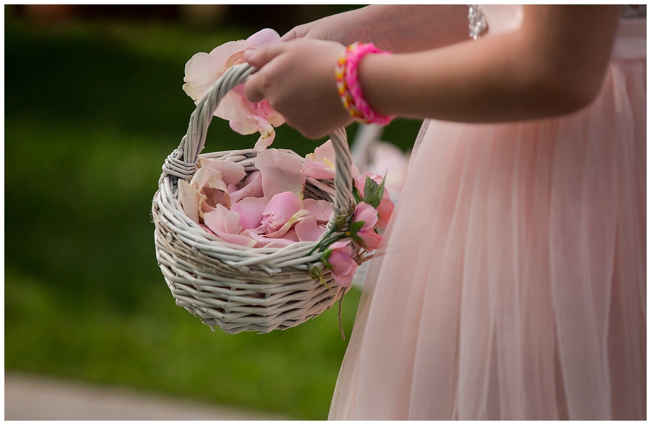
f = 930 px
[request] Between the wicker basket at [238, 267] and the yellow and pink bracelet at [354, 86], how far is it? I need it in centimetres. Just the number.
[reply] 16.3
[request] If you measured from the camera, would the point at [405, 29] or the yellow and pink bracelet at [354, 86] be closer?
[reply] yellow and pink bracelet at [354, 86]
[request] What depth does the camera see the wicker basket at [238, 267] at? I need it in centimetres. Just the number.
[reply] 69.0
